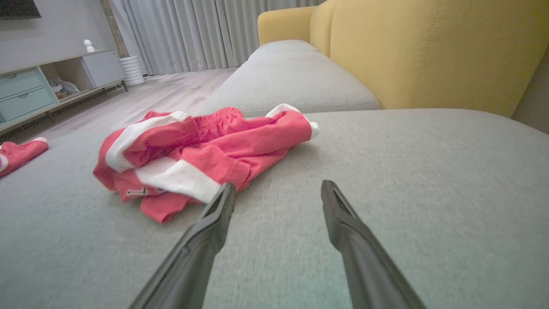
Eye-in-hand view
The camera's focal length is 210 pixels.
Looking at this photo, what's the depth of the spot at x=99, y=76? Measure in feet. about 7.5 feet
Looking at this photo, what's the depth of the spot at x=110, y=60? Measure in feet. about 7.9 feet
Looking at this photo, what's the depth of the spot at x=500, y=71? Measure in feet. about 1.5 feet
